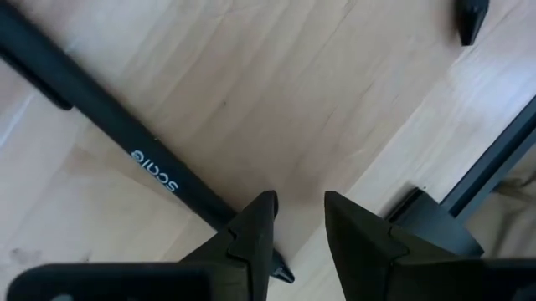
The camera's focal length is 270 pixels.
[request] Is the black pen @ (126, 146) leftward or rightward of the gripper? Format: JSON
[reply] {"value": "left"}
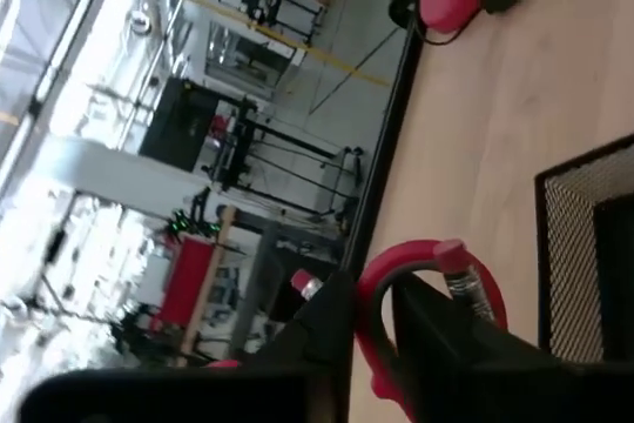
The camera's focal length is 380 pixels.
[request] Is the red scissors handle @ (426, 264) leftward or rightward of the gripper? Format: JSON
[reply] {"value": "right"}
